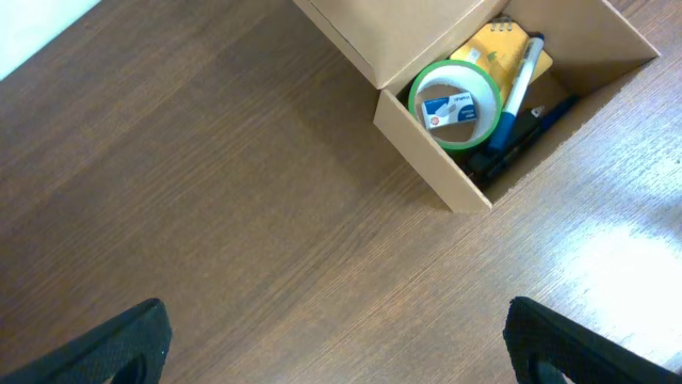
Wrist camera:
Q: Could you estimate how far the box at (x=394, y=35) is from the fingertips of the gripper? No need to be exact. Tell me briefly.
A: Roughly 258 mm.
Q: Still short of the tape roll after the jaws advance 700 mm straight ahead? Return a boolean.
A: false
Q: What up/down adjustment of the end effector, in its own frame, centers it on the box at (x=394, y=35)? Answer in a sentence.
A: Move 63 mm up.
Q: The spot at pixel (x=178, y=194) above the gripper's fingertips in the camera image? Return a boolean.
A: True.
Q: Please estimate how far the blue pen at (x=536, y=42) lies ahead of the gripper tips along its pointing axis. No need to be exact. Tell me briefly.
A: Still 316 mm.
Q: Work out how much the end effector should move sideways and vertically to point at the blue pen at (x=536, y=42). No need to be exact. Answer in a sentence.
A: You'd go 201 mm right and 56 mm up.
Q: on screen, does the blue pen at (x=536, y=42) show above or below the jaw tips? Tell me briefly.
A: The blue pen at (x=536, y=42) appears above the jaw tips in the photo.
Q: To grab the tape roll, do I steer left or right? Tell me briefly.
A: From what I can see, right.
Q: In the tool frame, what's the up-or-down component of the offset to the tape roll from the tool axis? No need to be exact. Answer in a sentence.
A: Jog 26 mm up.
